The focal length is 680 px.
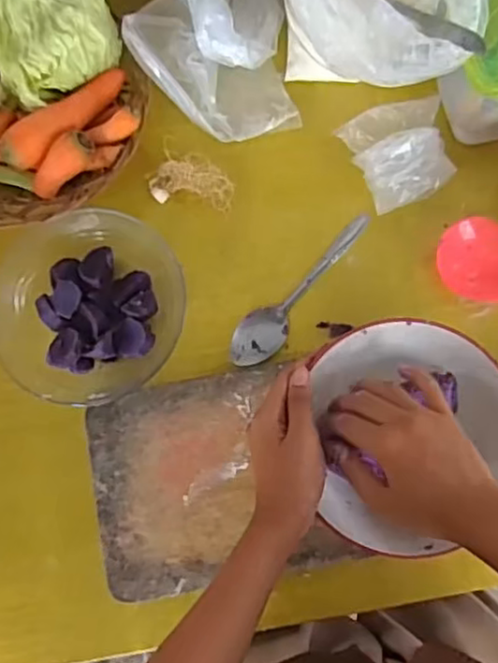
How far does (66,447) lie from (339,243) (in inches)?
11.48

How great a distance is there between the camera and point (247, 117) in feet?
2.056

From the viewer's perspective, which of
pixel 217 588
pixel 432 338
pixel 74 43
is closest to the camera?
pixel 217 588

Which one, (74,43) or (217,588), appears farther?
(74,43)

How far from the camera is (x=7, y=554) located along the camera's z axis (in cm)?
57.6

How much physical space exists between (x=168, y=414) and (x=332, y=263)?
0.192m

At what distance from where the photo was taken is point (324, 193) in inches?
23.74

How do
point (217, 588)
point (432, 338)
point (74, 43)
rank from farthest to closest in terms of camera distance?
1. point (74, 43)
2. point (432, 338)
3. point (217, 588)

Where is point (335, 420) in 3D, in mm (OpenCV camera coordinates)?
(63, 64, 483)

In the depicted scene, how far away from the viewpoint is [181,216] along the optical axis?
610mm

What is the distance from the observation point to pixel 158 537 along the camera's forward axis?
55.0 cm

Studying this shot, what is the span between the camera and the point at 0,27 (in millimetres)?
574

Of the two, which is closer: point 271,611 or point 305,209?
point 271,611

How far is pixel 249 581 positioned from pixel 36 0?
0.479 metres

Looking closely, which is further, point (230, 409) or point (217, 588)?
point (230, 409)

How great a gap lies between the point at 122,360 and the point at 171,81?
0.776 ft

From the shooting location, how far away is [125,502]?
560mm

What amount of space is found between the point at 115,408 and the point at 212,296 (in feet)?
0.415

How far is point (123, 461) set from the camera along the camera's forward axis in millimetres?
565

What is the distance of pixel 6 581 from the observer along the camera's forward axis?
57.4 centimetres

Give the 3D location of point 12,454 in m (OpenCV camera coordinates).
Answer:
(-0.198, 0.105, 0.586)

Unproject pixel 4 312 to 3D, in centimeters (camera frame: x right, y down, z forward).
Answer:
(-19.9, -1.5, 57.2)

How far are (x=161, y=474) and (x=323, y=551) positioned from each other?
145mm
